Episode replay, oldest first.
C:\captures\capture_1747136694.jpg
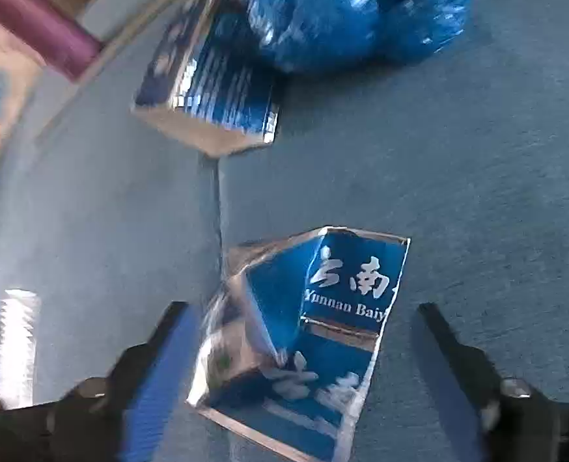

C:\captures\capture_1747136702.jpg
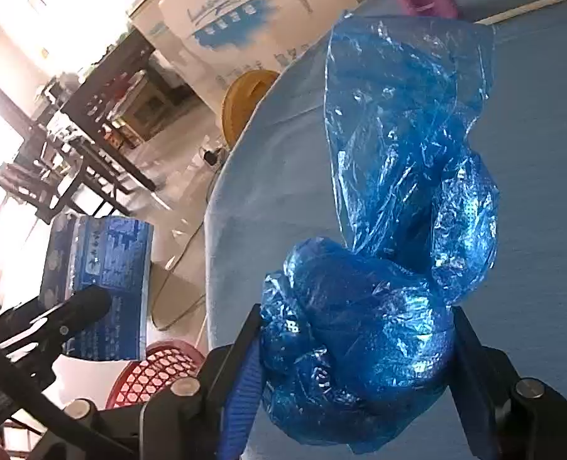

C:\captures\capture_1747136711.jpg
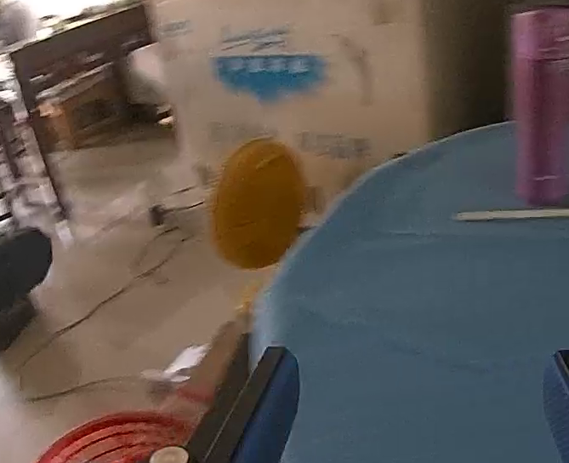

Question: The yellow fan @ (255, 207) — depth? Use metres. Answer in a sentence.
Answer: In camera coordinates, the yellow fan @ (255, 207) has a depth of 1.294 meters.

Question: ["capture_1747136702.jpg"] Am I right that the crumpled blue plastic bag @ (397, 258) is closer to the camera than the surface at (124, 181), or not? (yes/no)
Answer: yes

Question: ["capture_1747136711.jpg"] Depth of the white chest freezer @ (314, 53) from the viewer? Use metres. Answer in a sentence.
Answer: Measured from the camera, the white chest freezer @ (314, 53) is 1.298 meters away.

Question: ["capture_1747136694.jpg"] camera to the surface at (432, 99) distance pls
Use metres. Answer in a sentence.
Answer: In camera coordinates, the surface at (432, 99) has a depth of 0.175 meters.

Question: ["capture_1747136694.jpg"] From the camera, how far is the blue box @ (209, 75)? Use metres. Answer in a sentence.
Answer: The blue box @ (209, 75) appears at a camera distance of 0.196 meters.

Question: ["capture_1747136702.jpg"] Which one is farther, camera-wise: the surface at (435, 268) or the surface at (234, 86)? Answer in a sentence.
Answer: Ranking the surface at (435, 268) and the surface at (234, 86) by depth, the farther comes out as the surface at (234, 86).

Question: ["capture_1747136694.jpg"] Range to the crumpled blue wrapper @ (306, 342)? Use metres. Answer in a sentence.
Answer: From where the picture was taken, the crumpled blue wrapper @ (306, 342) is about 0.159 meters away.

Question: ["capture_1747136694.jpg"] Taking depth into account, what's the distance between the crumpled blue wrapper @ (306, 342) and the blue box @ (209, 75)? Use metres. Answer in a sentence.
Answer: Measured in 3D, the distance from the crumpled blue wrapper @ (306, 342) to the blue box @ (209, 75) is 0.141 meters.

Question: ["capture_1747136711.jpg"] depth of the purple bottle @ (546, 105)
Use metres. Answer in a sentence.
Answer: The distance from the camera to the purple bottle @ (546, 105) is 0.469 meters.

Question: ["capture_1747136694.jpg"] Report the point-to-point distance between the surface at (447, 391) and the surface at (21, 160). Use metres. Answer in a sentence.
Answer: The vector from the surface at (447, 391) to the surface at (21, 160) has a length of 0.521 meters.

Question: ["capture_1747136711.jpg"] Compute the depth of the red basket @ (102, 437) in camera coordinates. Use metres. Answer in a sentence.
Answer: The z-distance from the camera to the red basket @ (102, 437) is 0.460 meters.

